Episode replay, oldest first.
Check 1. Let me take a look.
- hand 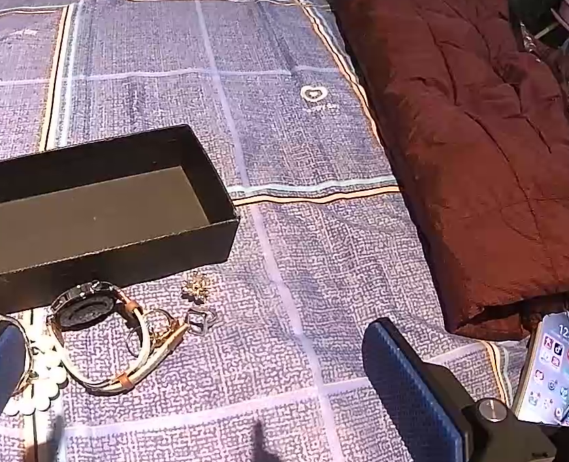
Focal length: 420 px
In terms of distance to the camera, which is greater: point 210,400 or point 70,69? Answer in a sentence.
As for point 210,400 and point 70,69, the farther away is point 70,69.
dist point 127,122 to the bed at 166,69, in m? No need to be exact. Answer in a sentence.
From point 127,122 to the bed at 166,69 it is 0.09 metres.
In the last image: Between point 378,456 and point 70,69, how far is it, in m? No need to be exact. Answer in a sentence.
The segment joining point 70,69 and point 378,456 has a length of 0.42 metres.
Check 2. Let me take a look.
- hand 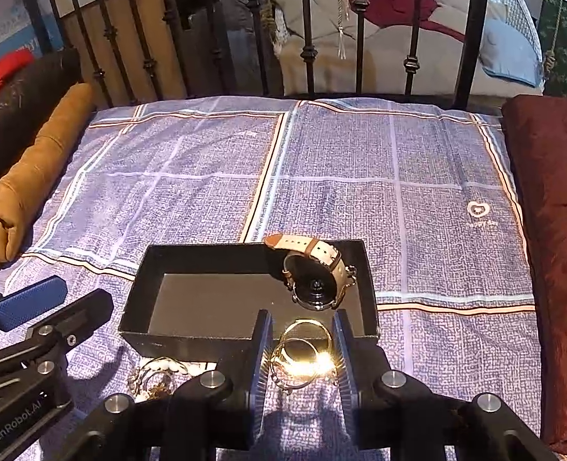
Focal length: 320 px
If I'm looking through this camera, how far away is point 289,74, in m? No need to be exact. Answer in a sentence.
From the look of it, point 289,74 is 1.09 metres from the camera.
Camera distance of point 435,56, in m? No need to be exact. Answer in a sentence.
The range from the camera to point 435,56 is 1.00 metres.
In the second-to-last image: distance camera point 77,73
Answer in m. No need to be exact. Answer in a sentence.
From the look of it, point 77,73 is 0.36 metres from the camera.
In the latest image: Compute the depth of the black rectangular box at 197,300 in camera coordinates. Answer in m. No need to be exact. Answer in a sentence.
The distance from the camera to the black rectangular box at 197,300 is 0.29 metres.
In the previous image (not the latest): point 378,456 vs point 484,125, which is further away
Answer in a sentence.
Given point 378,456 and point 484,125, the farther one from the lens is point 484,125.
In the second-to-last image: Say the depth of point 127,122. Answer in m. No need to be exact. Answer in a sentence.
The camera depth at point 127,122 is 0.34 metres.
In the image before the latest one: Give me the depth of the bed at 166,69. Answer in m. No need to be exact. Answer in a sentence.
From the look of it, the bed at 166,69 is 0.39 metres from the camera.
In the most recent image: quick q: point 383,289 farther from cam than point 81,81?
no
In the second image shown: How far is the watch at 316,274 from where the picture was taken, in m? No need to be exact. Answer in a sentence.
The watch at 316,274 sits 0.27 metres from the camera.
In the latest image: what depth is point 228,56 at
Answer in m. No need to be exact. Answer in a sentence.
In camera coordinates, point 228,56 has a depth of 1.34 metres.
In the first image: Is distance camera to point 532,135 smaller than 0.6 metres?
yes
